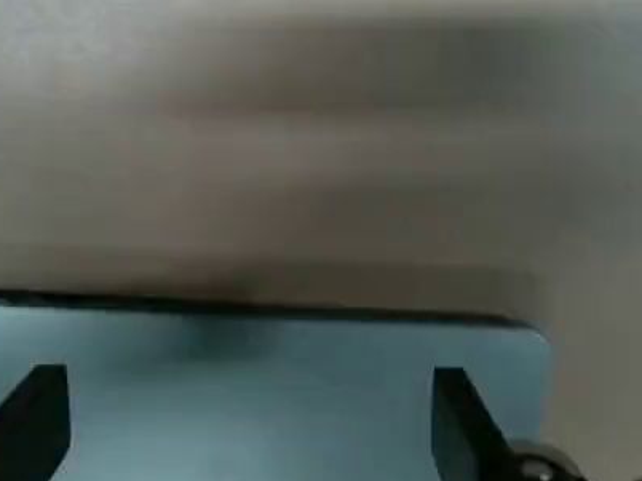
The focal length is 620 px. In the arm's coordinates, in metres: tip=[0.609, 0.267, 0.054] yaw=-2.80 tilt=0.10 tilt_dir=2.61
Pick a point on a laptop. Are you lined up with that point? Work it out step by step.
Laptop: at (229, 416)
Spot straight below the gripper: (254, 300)
Gap right in the picture ≈ -0.009 m
Gap up in the picture ≈ -0.037 m
Picture right, in the arm's axes = (cos(yaw), sin(yaw)) = (cos(-2.80), sin(-2.80)) = (-0.942, -0.335)
Picture up, in the arm's axes = (-sin(yaw), cos(yaw)) = (0.335, -0.942)
Move = gap right × picture right + gap up × picture up = -0.009 × (-0.942, -0.335) + (-0.037) × (0.335, -0.942) = (-0.004, 0.038) m
Target = tip + move = (0.609, 0.267) + (-0.004, 0.038) = (0.605, 0.305) m
Length of the move = √((-0.004)² + 0.038²) = 0.038 m
Lined up (within 0.02 m)? 0.038 ≥ 0.02, so no
